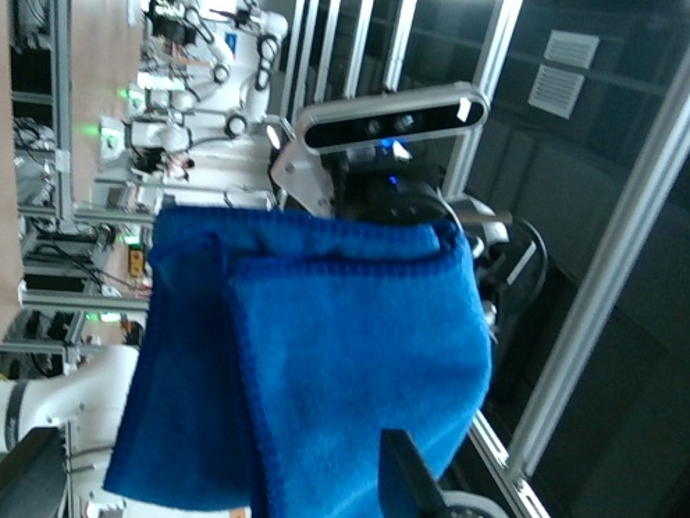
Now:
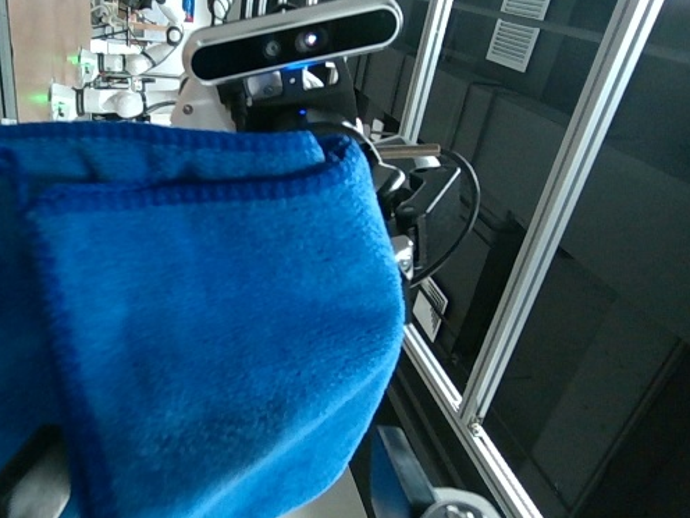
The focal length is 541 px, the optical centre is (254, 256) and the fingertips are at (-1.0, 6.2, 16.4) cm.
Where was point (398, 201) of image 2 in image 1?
[479, 268]
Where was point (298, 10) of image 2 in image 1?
[396, 91]
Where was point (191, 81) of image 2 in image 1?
[295, 145]
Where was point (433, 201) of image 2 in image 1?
[512, 272]
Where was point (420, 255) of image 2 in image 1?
[499, 318]
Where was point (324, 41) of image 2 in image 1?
[419, 123]
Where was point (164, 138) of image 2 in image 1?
[321, 226]
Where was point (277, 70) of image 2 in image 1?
[373, 142]
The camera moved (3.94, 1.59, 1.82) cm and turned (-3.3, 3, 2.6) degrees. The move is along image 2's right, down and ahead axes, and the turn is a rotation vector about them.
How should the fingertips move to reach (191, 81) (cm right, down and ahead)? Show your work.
Same point in image 1: (295, 145)
Lens distortion: small
With the camera's turn undone = (295, 145) rotated by (3.3, -3, -2.6) degrees = (261, 111)
Disparity in x = 261 - 191 = 70 px
Pixels from centre = 261 - 254 = 7 px
Depth = (focal length * move right - pixels from centre * move ahead) / disparity = (541 * 3.94 - 7 * 1.82) / 70 = (2131.54 - 12.74) / 70 = 2118.8 / 70 = 30.3 cm
Right of the camera = (x - centre x) * depth / focal length = (191 - 254) * 30.3 / 541 = -3.5 cm
Down from the camera = (y - centre y) * depth / focal length = (81 - 256) * 30.3 / 541 = -9.8 cm
From the fingertips = (right, down, depth) - fingertips = (-3.5, -9.8, 30.3) - (-1.0, 6.2, 16.4) = (-2.5, -16.0, 13.9) cm
Between the fingers? no
